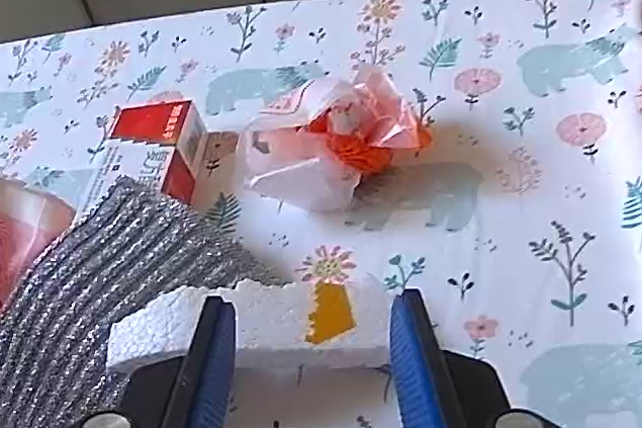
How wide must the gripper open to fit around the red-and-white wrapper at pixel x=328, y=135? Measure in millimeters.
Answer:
48 millimeters.
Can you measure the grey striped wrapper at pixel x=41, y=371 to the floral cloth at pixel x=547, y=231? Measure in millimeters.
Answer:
197 millimeters.
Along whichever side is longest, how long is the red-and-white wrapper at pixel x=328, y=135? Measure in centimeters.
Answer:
7.1 centimeters.
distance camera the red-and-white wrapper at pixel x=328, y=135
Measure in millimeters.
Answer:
249 millimeters.
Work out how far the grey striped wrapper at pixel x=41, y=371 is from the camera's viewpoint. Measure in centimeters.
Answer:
20.2 centimeters.
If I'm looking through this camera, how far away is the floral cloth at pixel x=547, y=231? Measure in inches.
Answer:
9.0 inches.
